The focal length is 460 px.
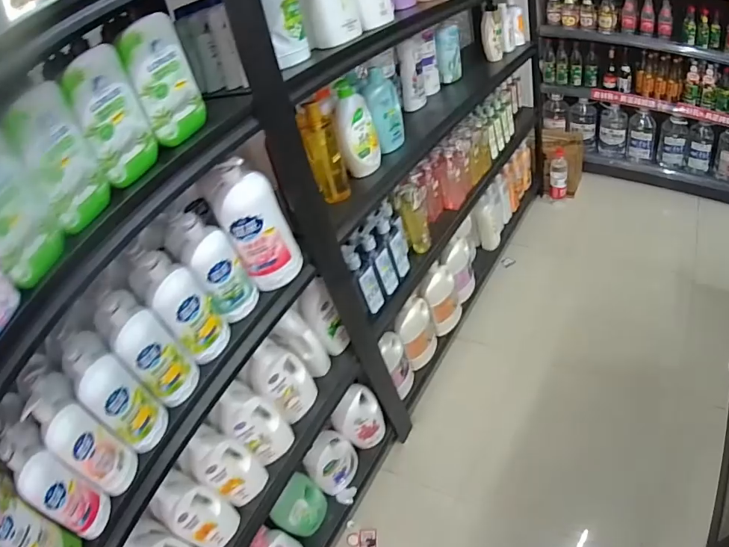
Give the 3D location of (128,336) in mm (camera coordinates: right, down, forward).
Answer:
(-372, 88, 641)

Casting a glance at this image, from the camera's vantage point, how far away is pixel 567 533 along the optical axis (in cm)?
105.9

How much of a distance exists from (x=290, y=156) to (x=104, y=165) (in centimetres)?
34.5

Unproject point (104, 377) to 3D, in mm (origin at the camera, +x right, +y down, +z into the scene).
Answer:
(-404, 143, 603)

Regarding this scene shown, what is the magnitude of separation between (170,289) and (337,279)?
1.315ft

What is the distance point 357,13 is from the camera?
0.897 meters

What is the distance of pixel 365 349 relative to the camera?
117.7 cm

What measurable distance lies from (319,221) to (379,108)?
36.1cm

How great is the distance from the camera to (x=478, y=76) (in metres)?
1.498

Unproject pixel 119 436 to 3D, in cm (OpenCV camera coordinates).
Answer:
(-40.7, 24.3, 62.9)

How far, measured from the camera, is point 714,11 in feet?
4.477

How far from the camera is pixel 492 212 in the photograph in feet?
5.773

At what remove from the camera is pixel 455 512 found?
123.2 cm

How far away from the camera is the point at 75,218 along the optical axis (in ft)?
1.737

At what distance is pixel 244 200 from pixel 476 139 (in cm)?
96.8

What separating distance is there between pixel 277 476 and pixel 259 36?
35.14 inches

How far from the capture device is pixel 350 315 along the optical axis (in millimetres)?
1092
